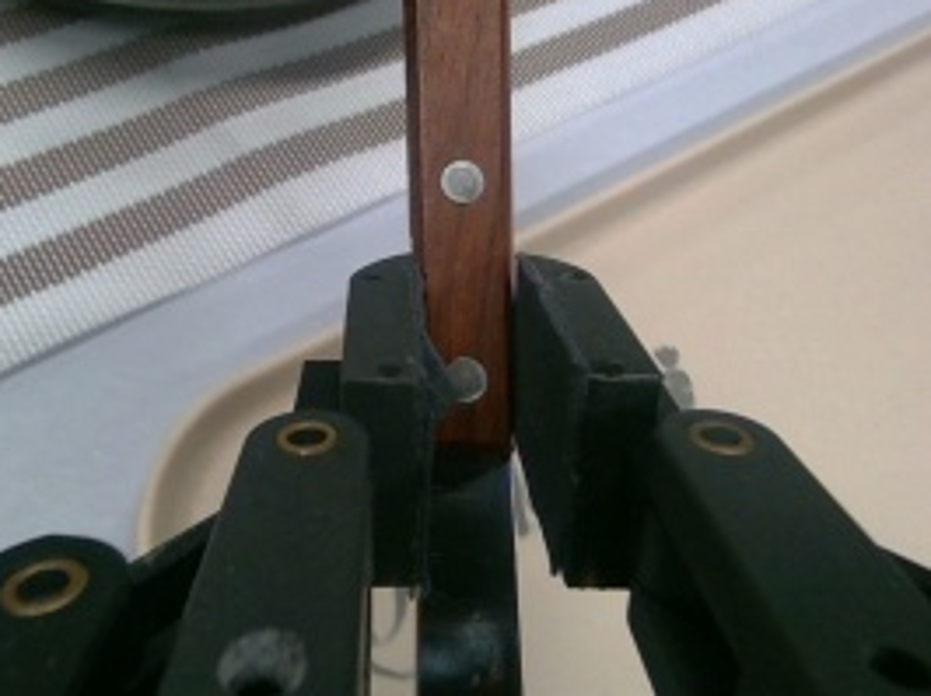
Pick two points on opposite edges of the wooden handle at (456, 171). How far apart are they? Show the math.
True size ≈ 1.3 cm
Edges: (410, 172), (508, 170)
Size in the image = sqrt((508 - 410)^2 + (172 - 170)^2) = 98 px
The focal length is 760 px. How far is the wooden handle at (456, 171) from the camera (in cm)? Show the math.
Depth = focal length * true size / size in the image = 760 * 1.3 / 98 = 10.1 cm
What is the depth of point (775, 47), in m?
0.24
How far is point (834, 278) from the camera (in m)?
0.20
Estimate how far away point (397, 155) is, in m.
0.20
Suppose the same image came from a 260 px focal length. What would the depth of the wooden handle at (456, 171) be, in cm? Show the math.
Depth = focal length * true size / size in the image = 260 * 1.3 / 98 = 3.4 cm
